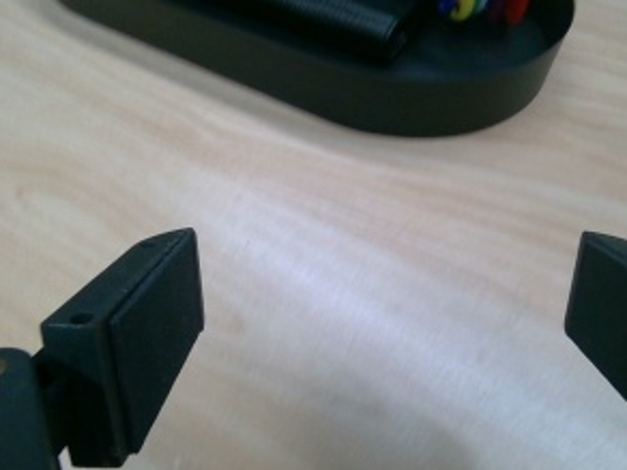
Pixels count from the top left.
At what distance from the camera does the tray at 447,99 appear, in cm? 17.8
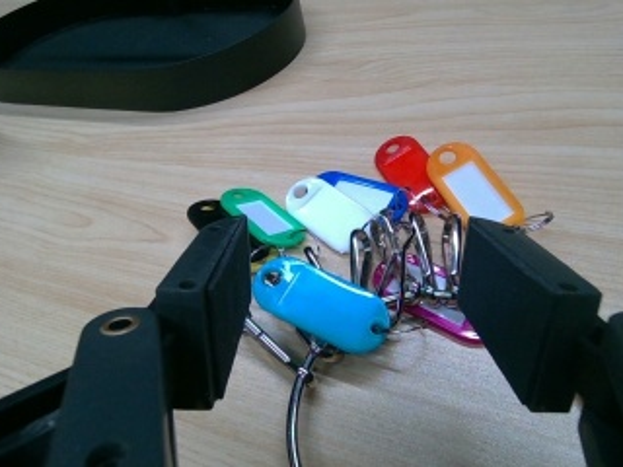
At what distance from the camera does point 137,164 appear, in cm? 24.1
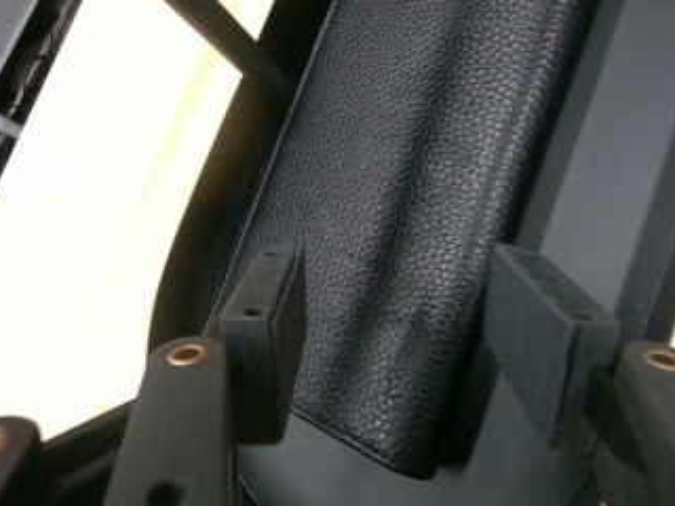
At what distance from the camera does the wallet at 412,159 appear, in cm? 14.9
